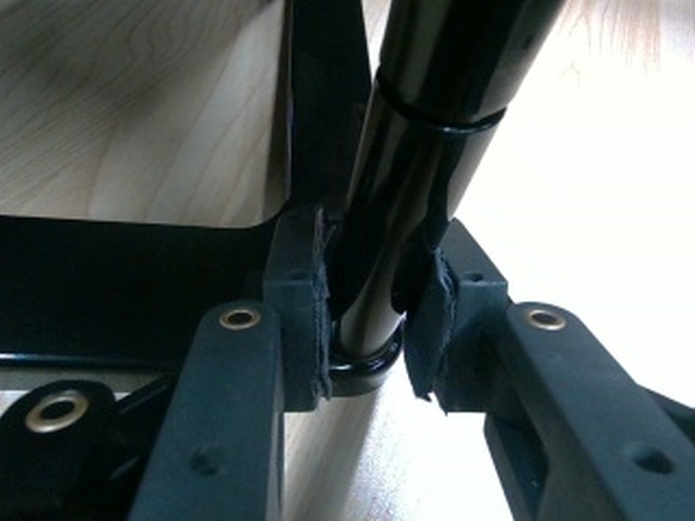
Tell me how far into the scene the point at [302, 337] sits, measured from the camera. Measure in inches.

3.1 in

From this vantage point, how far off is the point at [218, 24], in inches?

7.4 in

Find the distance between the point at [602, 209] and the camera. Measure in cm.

16.2 cm

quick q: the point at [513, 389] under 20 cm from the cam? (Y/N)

Y

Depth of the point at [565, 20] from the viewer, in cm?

23.1 cm

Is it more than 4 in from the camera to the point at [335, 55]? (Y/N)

Y

